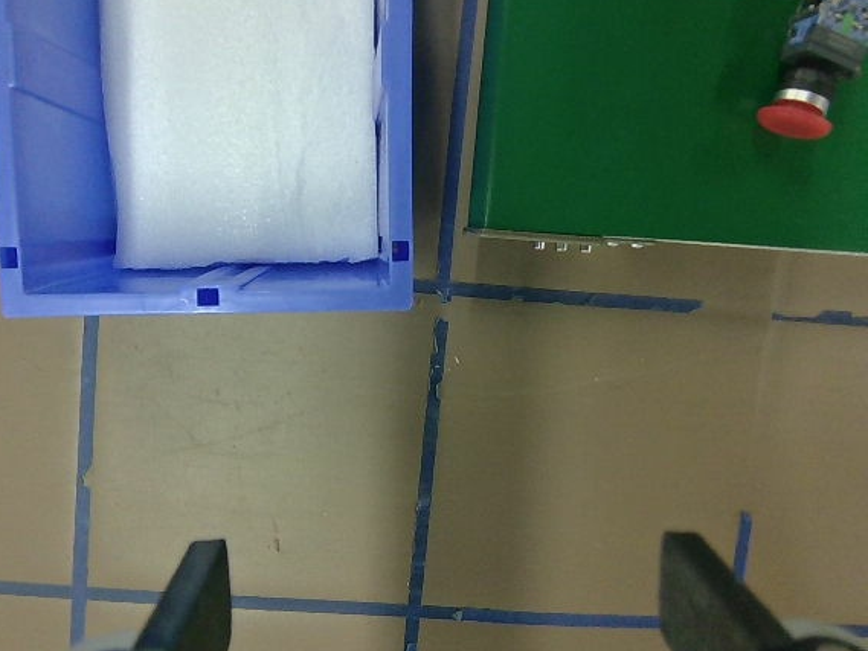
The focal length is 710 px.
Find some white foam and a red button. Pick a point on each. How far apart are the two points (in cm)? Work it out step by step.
White foam: at (238, 31), depth ~ 42.8 cm
Red button: at (798, 121), depth ~ 40.0 cm
Gap in the image plane ~ 32.8 cm
Depth gap = 42.8 - 40.0 = 2.8 cm
Straight-line distance = sqrt(gap in the image plane**2 + depth gap**2) = sqrt(32.8**2 + 2.8**2) = 32.9 cm
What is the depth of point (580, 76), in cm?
40.4
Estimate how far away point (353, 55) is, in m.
0.433
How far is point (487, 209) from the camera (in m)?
0.410
